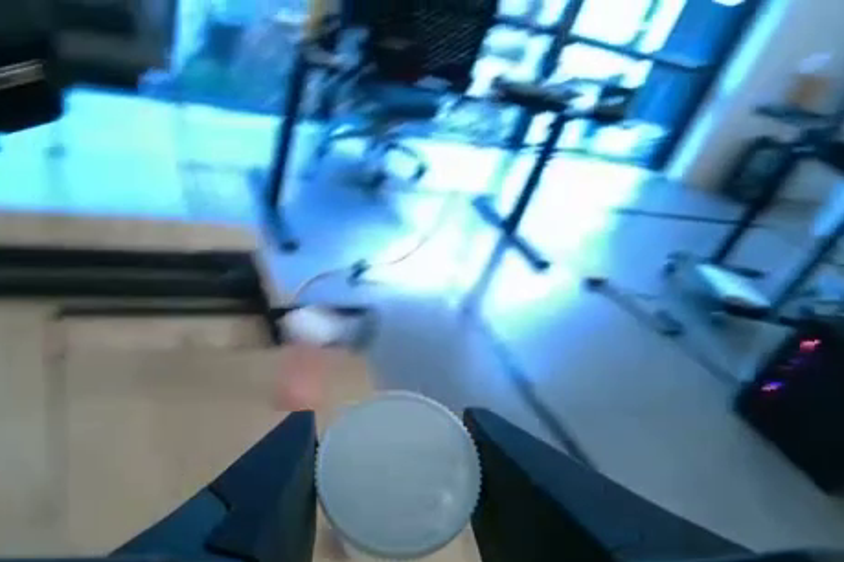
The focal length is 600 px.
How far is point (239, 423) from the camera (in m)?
0.34
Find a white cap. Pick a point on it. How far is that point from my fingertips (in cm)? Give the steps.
Where the fingertips would meet: pixel (400, 431), depth ≈ 10.9 cm
White cap: pixel (398, 478), depth ≈ 9.2 cm
Forward = object depth - fingertip depth = 9.2 - 10.9 = -1.7 cm
Right of the fingertips ≈ -0.2 cm
Down from the fingertips ≈ 0.4 cm
Straight-line distance = √(forward² + right² + down²) = √((-1.7)² + (-0.2)² + 0.4²) = 1.8 cm
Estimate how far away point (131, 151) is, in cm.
283.7
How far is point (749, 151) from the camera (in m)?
4.50
